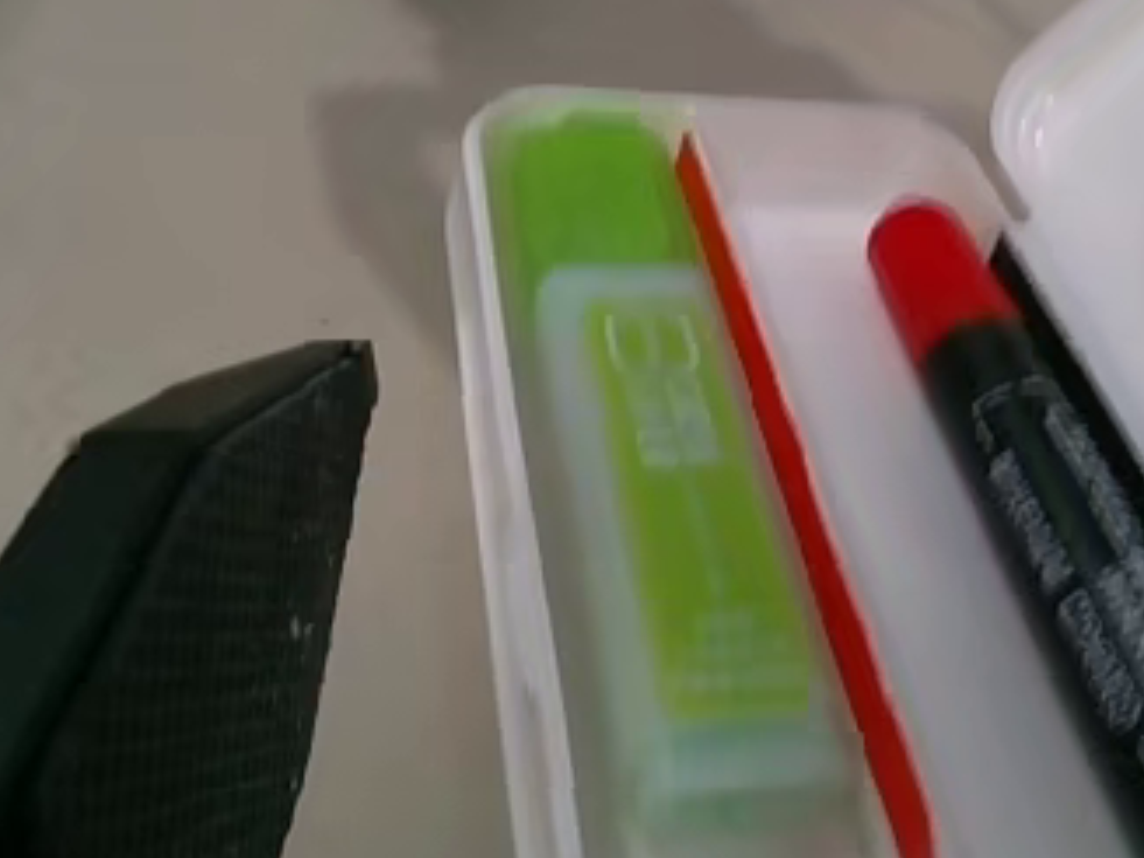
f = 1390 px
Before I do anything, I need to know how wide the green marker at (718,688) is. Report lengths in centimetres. Best guess: 2.4 cm.
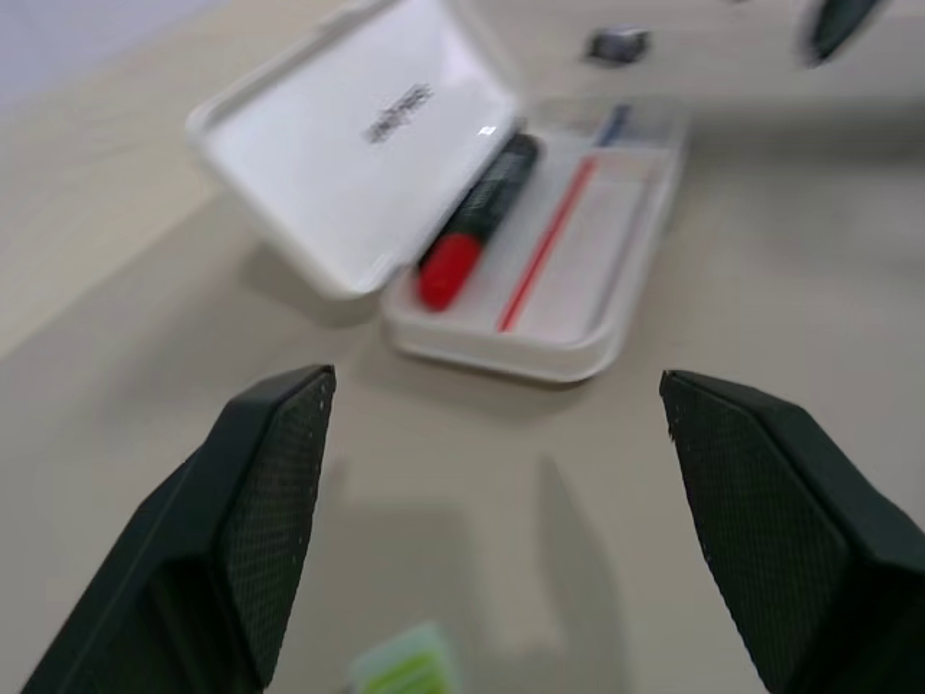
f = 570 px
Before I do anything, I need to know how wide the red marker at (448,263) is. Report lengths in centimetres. Best guess: 1.9 cm.
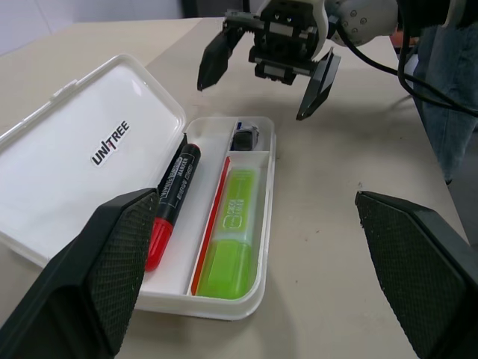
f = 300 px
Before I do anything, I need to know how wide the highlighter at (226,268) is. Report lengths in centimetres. Best guess: 2.8 cm.
